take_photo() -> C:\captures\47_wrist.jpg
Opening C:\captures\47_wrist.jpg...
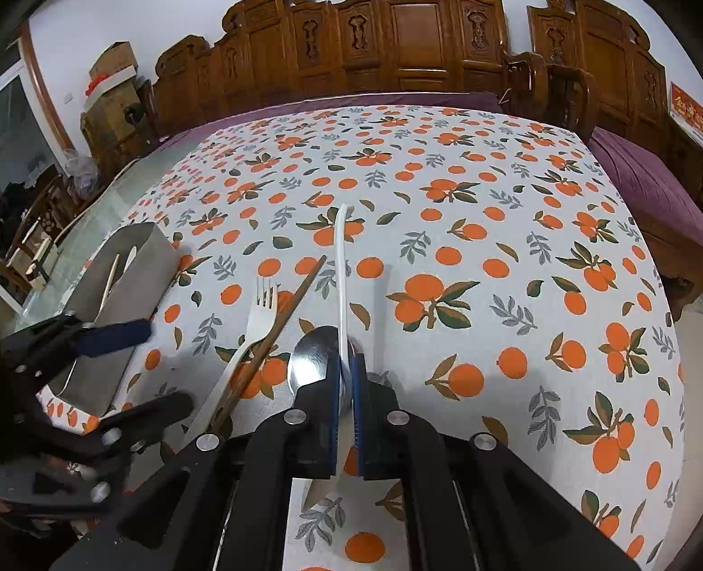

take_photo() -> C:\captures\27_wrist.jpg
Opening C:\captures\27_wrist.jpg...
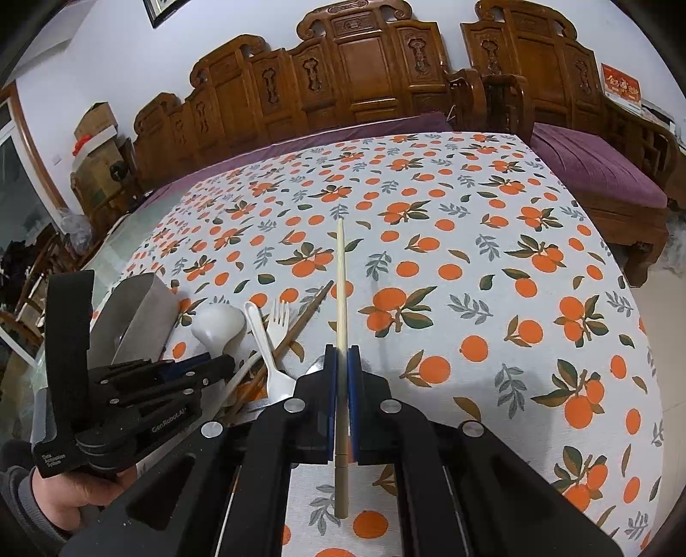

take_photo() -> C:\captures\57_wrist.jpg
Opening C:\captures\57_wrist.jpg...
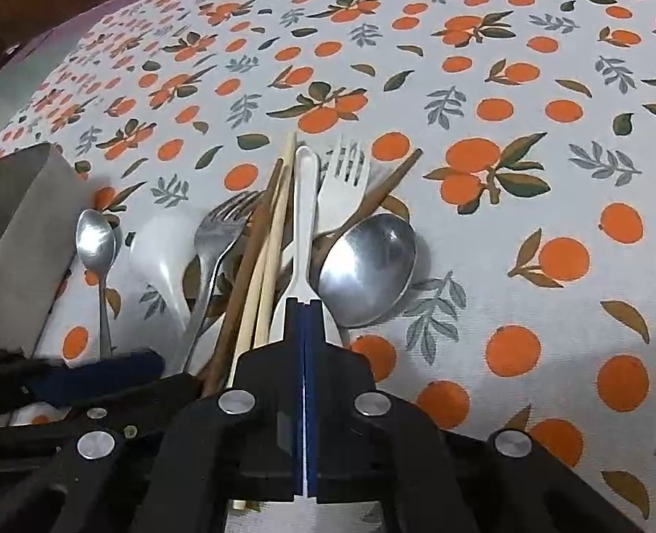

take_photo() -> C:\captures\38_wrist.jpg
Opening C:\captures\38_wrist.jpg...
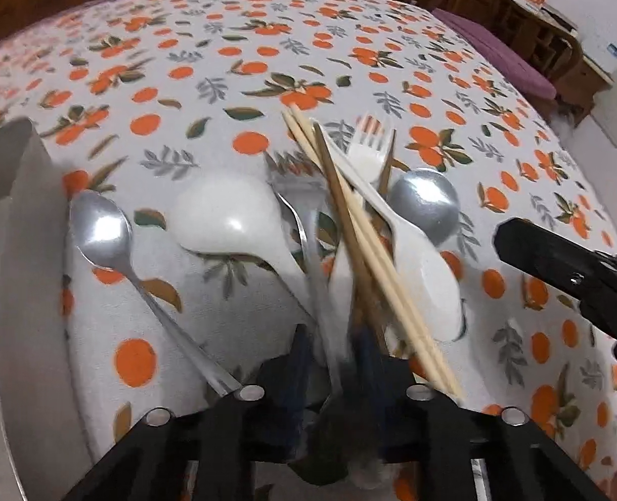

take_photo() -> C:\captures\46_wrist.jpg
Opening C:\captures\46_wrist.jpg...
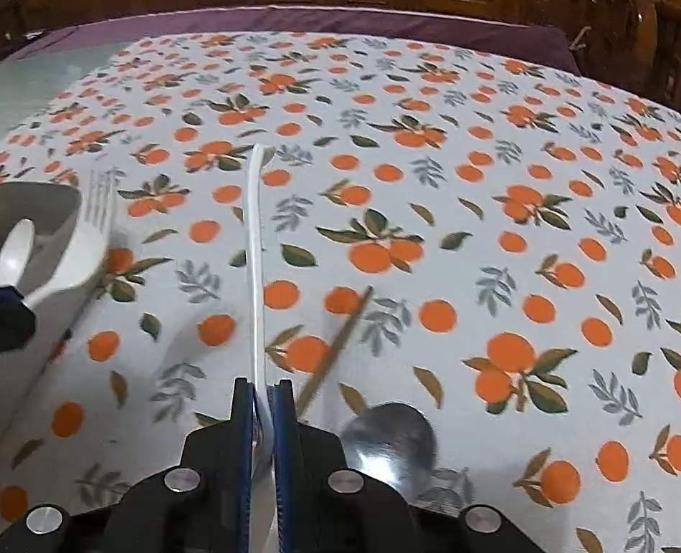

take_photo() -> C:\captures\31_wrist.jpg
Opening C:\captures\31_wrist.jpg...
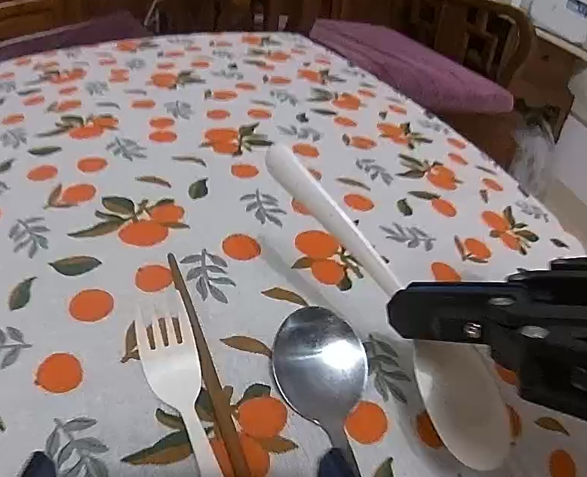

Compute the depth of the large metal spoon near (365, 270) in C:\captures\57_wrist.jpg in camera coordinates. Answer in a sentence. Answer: The large metal spoon near (365, 270) in C:\captures\57_wrist.jpg sits 166mm from the camera.
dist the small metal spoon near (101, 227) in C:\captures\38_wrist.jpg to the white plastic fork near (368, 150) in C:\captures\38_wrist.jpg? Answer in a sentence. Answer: The straight-line distance between the small metal spoon near (101, 227) in C:\captures\38_wrist.jpg and the white plastic fork near (368, 150) in C:\captures\38_wrist.jpg is 162mm.
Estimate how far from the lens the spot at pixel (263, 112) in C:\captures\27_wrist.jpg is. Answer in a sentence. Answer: Looking through the camera, the spot at pixel (263, 112) in C:\captures\27_wrist.jpg is about 1063mm away.
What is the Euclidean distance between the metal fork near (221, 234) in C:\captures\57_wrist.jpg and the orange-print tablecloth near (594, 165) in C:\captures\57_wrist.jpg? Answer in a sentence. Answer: A string stretched from the metal fork near (221, 234) in C:\captures\57_wrist.jpg to the orange-print tablecloth near (594, 165) in C:\captures\57_wrist.jpg would measure 182mm.
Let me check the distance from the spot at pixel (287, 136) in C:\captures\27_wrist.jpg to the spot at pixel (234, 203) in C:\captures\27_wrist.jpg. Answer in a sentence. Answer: The direct distance between the spot at pixel (287, 136) in C:\captures\27_wrist.jpg and the spot at pixel (234, 203) in C:\captures\27_wrist.jpg works out to 889mm.
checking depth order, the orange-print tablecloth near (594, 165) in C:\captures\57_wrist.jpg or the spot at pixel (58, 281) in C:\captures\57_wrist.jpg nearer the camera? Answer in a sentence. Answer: Of the orange-print tablecloth near (594, 165) in C:\captures\57_wrist.jpg and the spot at pixel (58, 281) in C:\captures\57_wrist.jpg, the one in front from the camera's view is the orange-print tablecloth near (594, 165) in C:\captures\57_wrist.jpg.
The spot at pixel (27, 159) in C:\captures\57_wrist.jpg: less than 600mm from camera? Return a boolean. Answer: True
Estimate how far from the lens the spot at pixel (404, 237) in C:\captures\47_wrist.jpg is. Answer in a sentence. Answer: As far as I can tell, the spot at pixel (404, 237) in C:\captures\47_wrist.jpg is 229mm from the camera.
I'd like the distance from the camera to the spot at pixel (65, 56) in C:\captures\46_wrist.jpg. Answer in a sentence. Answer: Seen from the camera, the spot at pixel (65, 56) in C:\captures\46_wrist.jpg lies at a depth of 648mm.
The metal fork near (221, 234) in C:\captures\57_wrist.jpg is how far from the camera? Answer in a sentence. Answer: The camera is separated from the metal fork near (221, 234) in C:\captures\57_wrist.jpg by 207mm.
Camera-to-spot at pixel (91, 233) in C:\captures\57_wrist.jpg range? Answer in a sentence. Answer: As far as I can tell, the spot at pixel (91, 233) in C:\captures\57_wrist.jpg is 247mm from the camera.
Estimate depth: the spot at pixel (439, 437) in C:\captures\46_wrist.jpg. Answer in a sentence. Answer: Measured from the camera, the spot at pixel (439, 437) in C:\captures\46_wrist.jpg is 190mm away.
